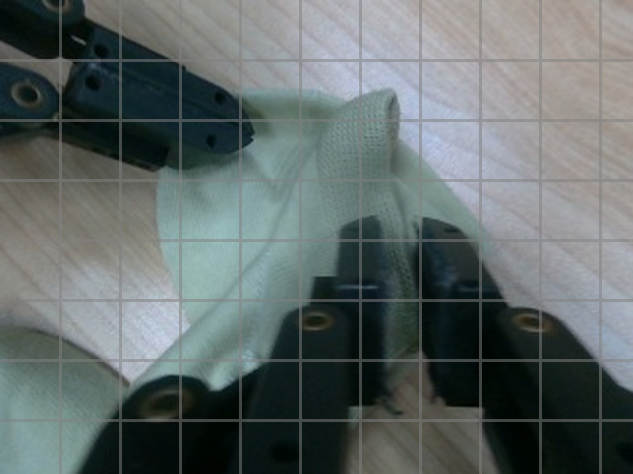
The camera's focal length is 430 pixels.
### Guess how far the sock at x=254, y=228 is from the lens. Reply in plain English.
0.103 m or so.

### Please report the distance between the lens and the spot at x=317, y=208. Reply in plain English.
The camera is 0.096 m from the spot at x=317, y=208.

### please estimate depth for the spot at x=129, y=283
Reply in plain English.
The camera is 0.125 m from the spot at x=129, y=283.

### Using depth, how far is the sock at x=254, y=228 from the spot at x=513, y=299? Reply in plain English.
Around 0.069 m, point to point.

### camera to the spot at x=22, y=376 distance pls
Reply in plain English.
Around 0.112 m.

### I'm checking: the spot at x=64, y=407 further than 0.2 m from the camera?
no

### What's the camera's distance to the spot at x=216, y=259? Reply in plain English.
Around 0.104 m.

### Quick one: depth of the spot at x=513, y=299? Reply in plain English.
Roughly 0.109 m.

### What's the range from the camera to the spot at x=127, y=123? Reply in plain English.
0.100 m, roughly.

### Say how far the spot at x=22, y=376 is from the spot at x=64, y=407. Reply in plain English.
I'd say 0.019 m.

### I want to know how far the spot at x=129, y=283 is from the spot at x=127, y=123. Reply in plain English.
Estimated: 0.047 m.

